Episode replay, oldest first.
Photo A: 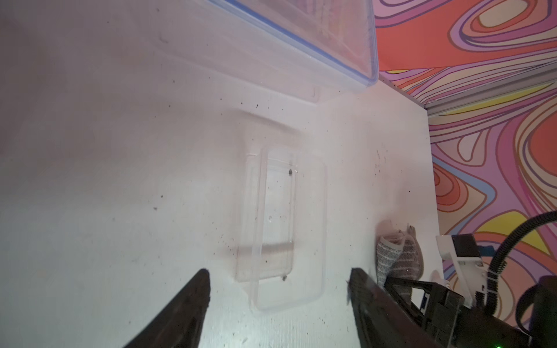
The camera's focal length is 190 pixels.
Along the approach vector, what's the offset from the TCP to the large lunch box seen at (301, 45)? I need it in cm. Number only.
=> 12.3
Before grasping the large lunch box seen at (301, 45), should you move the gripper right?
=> Yep.
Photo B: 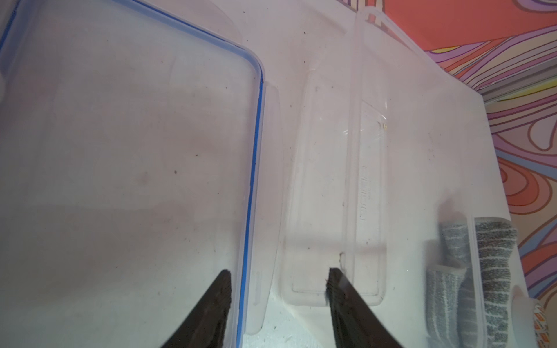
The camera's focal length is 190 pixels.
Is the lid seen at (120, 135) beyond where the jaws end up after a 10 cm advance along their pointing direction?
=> Nope.
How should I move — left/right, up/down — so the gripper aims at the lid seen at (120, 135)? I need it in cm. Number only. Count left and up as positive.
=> (+10.4, +5.0)
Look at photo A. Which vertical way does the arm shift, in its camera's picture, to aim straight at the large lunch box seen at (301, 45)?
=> up
